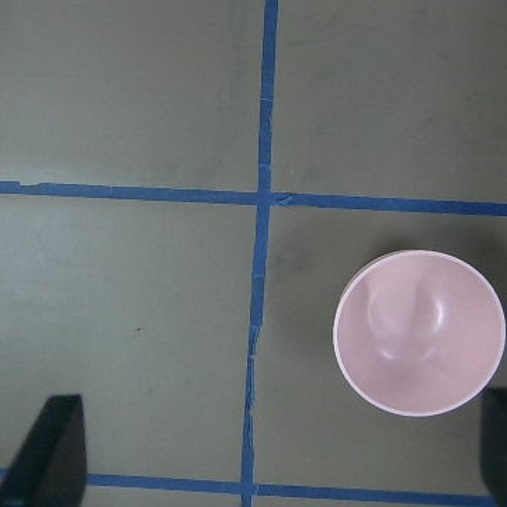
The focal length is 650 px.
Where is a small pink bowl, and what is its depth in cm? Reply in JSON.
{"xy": [419, 323], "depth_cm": 50.9}
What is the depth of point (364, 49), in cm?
48.8
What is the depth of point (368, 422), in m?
0.524
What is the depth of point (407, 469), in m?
0.527
